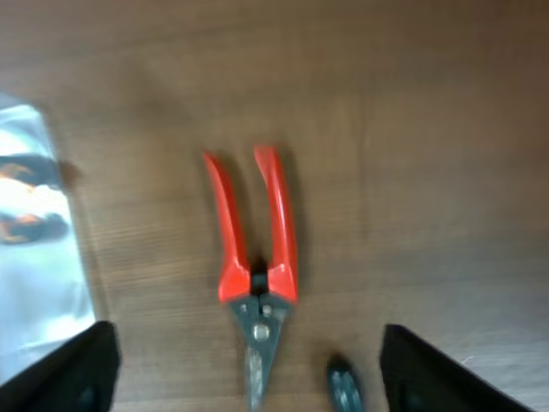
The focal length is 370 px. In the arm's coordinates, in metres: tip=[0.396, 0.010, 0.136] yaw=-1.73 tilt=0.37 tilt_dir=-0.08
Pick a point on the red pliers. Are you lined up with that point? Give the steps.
Red pliers: at (257, 293)
Going straight down, the gripper lands at: (258, 243)
Offset right in the image ≈ 0.000 m
Offset up in the image ≈ -0.029 m
Image right, in the arm's axes = (cos(yaw), sin(yaw)) = (cos(-1.73), sin(-1.73)) = (-0.159, -0.987)
Image up, in the arm's axes = (-sin(yaw), cos(yaw)) = (0.987, -0.159)
Move = offset right × image right + offset up × image up = 0.000 × (-0.159, -0.987) + (-0.029) × (0.987, -0.159) = (-0.029, 0.005) m
Target = tip + move = (0.396, 0.010) + (-0.029, 0.005) = (0.367, 0.015) m
Length of the move = √((-0.029)² + 0.005²) = 0.029 m
Lined up (within 0.02 m)? 0.029 ≥ 0.02, so no
